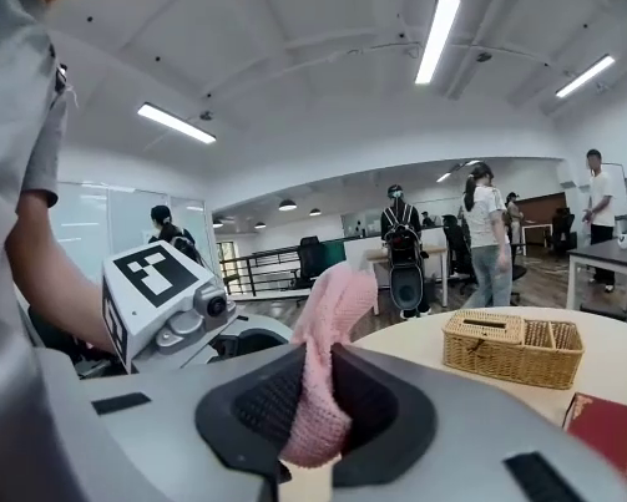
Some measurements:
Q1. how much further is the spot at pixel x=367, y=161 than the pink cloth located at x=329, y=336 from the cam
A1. My estimate is 3.08 m.

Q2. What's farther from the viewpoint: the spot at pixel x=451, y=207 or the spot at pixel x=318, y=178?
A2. The spot at pixel x=451, y=207 is farther.

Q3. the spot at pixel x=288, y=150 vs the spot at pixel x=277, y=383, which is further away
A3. I think the spot at pixel x=288, y=150.

